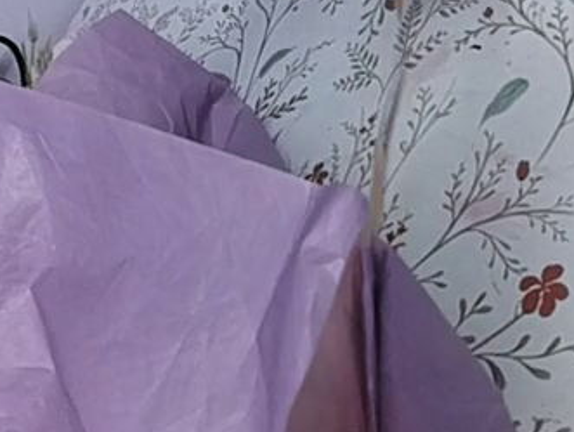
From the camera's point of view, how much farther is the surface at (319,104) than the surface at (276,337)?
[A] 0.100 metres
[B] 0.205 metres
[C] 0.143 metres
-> C
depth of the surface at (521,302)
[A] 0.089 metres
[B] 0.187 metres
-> B
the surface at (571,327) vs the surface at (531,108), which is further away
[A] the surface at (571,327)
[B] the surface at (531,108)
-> B
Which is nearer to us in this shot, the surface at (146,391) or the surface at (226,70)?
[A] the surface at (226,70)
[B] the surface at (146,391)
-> B
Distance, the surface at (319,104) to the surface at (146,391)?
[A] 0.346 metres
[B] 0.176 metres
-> B
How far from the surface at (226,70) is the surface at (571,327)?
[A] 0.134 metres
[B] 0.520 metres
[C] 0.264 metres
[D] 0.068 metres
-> C
